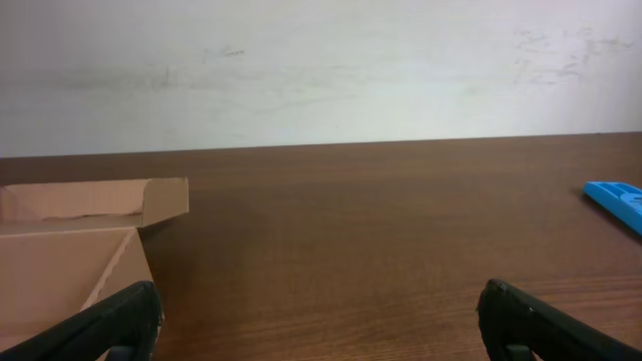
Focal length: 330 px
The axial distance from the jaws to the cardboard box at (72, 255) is 12.0 cm.
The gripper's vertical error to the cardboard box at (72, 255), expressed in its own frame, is 8.3 cm down.
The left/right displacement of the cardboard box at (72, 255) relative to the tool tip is 18.5 cm left.
